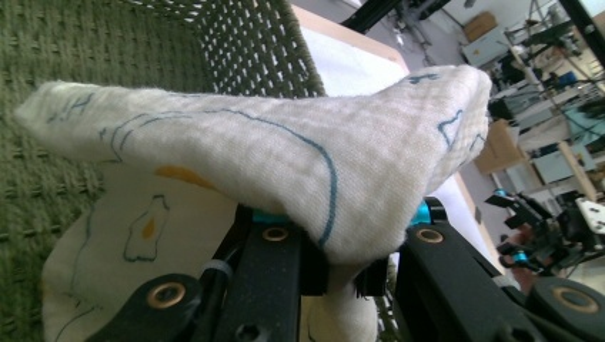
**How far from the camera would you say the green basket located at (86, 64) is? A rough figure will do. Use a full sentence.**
The distance between the lens and the green basket located at (86, 64) is 22 cm.

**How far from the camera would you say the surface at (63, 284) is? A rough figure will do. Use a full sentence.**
The distance between the lens and the surface at (63, 284) is 15 cm.

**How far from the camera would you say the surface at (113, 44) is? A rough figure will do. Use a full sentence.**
The distance between the lens and the surface at (113, 44) is 24 cm.

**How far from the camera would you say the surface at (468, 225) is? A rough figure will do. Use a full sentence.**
The distance between the lens and the surface at (468, 225) is 60 cm.

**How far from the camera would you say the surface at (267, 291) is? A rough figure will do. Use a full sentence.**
The distance between the lens and the surface at (267, 291) is 6 cm.

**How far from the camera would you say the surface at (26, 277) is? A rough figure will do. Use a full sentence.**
The distance between the lens and the surface at (26, 277) is 16 cm.

